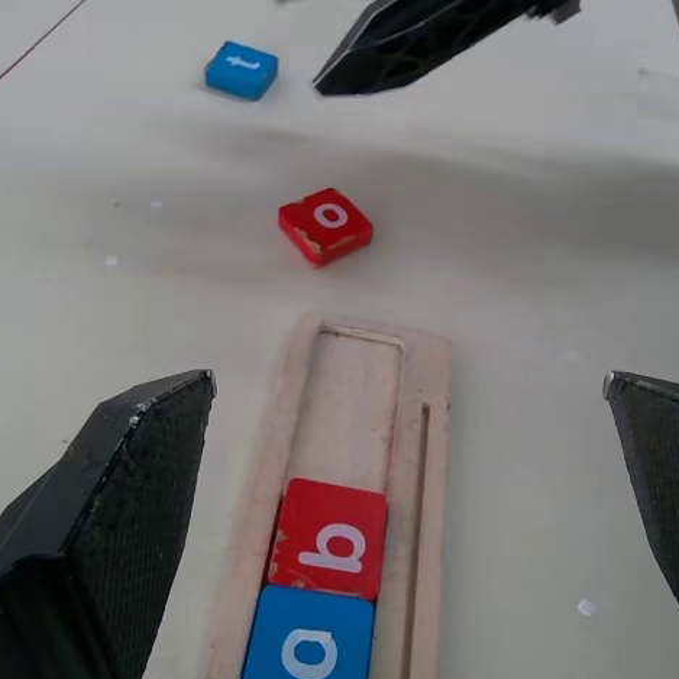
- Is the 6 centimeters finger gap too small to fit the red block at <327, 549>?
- Nope.
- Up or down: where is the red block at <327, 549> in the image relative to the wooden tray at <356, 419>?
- Down.
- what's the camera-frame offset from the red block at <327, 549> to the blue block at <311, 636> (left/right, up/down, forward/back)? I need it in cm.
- Left: 0.4 centimeters, down: 1.9 centimeters and back: 1.3 centimeters.
